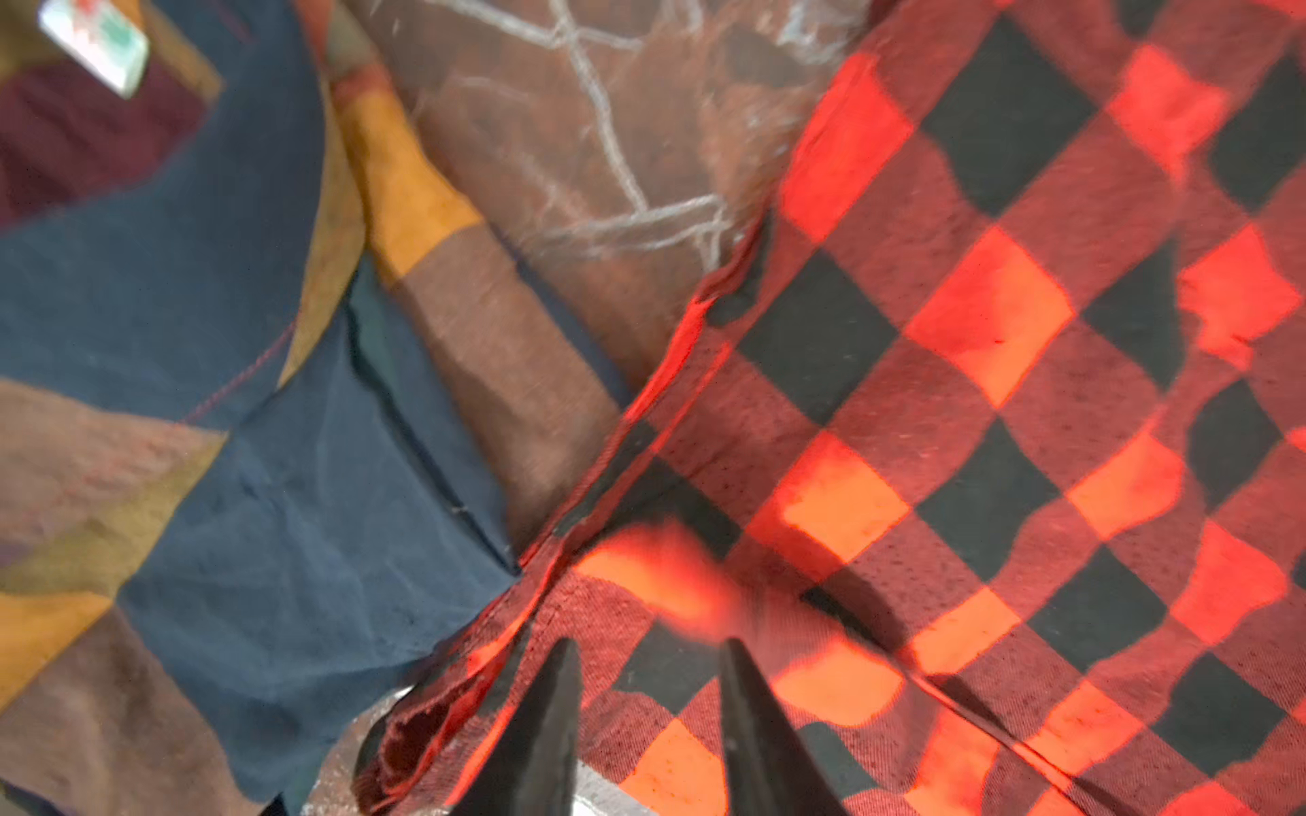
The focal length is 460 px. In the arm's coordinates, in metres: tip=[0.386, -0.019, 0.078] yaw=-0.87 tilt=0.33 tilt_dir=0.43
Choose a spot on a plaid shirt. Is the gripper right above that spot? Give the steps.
Plaid shirt: at (963, 426)
Spot straight below the gripper: (632, 568)
Offset right in the image ≈ 0.104 m
Offset up in the image ≈ 0.037 m
Image right, in the arm's axes = (cos(yaw), sin(yaw)) = (cos(-0.87), sin(-0.87)) = (0.645, -0.764)
Image up, in the arm's axes = (-sin(yaw), cos(yaw)) = (0.764, 0.645)
Move = offset right × image right + offset up × image up = 0.104 × (0.645, -0.764) + 0.037 × (0.764, 0.645) = (0.095, -0.056) m
Target = tip + move = (0.386, -0.019) + (0.095, -0.056) = (0.481, -0.075) m
Distance to move = √(0.095² + (-0.056)²) = 0.110 m
Lined up (within 0.02 m)? 0.110 ≥ 0.02, so no
